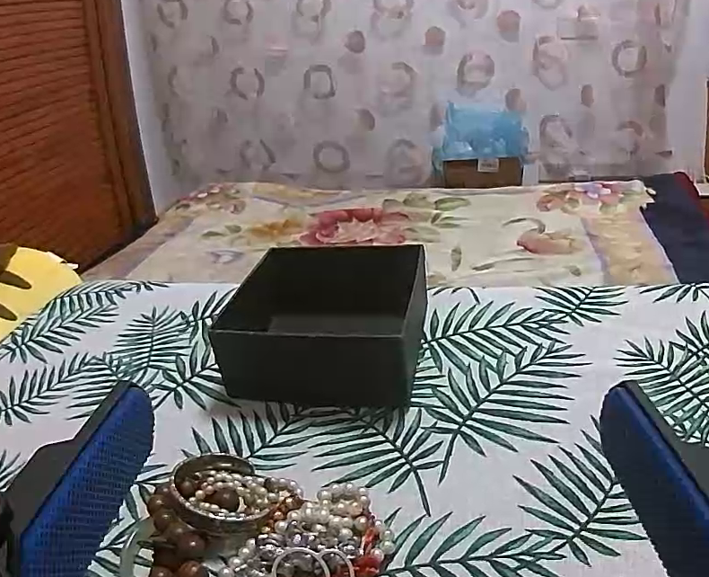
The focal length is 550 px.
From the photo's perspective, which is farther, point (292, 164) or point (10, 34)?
point (292, 164)

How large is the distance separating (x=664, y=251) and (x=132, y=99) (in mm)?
2122

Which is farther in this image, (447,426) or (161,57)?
(161,57)

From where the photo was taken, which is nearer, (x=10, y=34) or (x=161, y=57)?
(x=10, y=34)

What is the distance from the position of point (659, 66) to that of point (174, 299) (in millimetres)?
2096

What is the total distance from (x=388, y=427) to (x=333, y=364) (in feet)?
0.169

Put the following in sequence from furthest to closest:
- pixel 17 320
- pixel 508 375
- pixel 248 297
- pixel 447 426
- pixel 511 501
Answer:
pixel 17 320 > pixel 248 297 > pixel 508 375 > pixel 447 426 > pixel 511 501

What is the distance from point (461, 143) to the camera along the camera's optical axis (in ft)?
6.814

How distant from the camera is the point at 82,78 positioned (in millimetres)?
1233

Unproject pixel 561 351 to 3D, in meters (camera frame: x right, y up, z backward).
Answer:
(0.146, -0.047, -0.373)

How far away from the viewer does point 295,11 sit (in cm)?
202.0

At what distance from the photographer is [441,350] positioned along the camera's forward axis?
15.64 inches

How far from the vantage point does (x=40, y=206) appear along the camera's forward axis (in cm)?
112.4

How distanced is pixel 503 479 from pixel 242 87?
7.258ft

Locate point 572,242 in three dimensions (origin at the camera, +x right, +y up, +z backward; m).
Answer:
(0.485, 0.097, -1.165)

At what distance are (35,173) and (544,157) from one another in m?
1.836

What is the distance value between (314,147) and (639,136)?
1.360 meters

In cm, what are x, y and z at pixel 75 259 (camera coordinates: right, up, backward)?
(-69.7, 6.0, -125.9)

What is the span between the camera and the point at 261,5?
2029 mm

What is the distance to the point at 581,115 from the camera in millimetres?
1995

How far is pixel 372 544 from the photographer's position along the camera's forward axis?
0.247 meters

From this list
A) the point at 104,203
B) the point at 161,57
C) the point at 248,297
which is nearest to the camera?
the point at 248,297

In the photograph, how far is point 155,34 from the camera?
2139 millimetres
